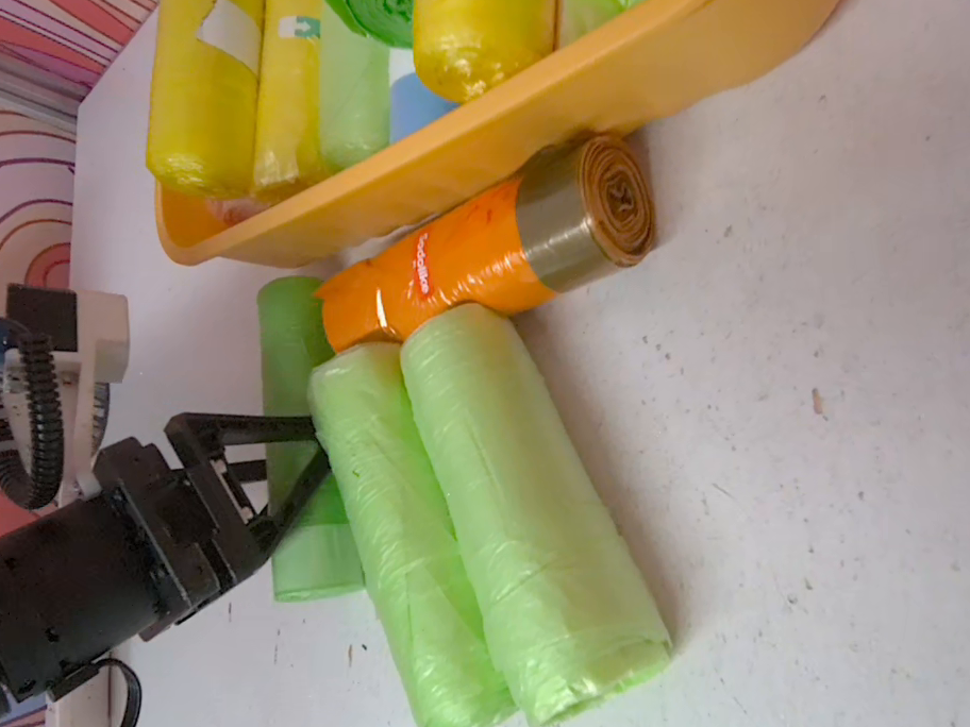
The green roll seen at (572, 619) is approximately 0.049 m in width.
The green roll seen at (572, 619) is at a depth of 0.219 m.
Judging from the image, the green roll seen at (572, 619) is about 0.138 m long.
